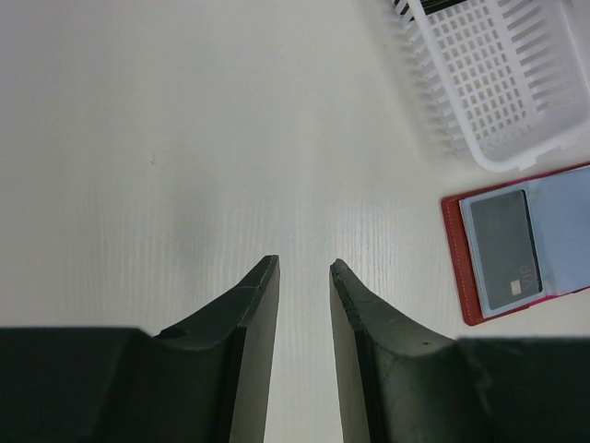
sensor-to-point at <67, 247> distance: 22.8 centimeters
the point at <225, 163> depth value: 24.7 centimeters
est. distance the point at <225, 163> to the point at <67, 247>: 11.4 centimeters
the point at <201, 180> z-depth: 24.4 centimeters
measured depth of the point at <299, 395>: 26.0 centimeters
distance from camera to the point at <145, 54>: 23.5 centimeters
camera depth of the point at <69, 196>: 22.8 centimeters
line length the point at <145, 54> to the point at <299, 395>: 25.8 centimeters
